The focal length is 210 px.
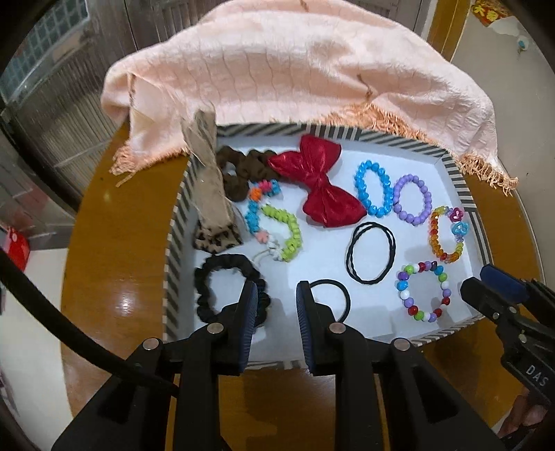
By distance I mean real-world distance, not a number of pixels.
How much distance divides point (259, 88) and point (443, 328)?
0.384 m

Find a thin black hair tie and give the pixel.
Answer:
(338, 295)

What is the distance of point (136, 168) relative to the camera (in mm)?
230

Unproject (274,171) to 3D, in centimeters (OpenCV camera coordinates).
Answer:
(-0.3, -6.0, 20.0)

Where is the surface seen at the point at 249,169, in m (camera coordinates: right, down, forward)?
(-0.027, -0.061, 0.198)

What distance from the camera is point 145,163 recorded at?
0.229 meters

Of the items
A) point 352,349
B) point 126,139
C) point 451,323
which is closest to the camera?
point 352,349

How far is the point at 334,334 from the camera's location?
2.86 inches

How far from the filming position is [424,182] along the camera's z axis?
0.759ft

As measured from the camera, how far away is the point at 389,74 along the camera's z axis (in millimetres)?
225

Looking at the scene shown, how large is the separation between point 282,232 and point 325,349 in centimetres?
13.3

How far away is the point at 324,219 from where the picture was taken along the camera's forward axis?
0.184 m

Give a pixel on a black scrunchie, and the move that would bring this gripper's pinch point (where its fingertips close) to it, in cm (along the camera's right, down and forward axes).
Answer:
[214,278], offset (-5.4, 0.4, 4.6)

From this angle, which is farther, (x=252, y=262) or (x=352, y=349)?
(x=252, y=262)

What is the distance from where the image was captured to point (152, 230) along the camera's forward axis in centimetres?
19.8

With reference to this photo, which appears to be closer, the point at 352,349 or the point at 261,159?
the point at 352,349

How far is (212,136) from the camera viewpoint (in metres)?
0.176

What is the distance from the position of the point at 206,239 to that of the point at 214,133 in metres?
0.099

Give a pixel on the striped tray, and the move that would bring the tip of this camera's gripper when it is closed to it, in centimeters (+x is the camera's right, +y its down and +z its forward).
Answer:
[174, 239], offset (-8.2, -2.9, 2.6)

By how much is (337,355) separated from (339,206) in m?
0.148
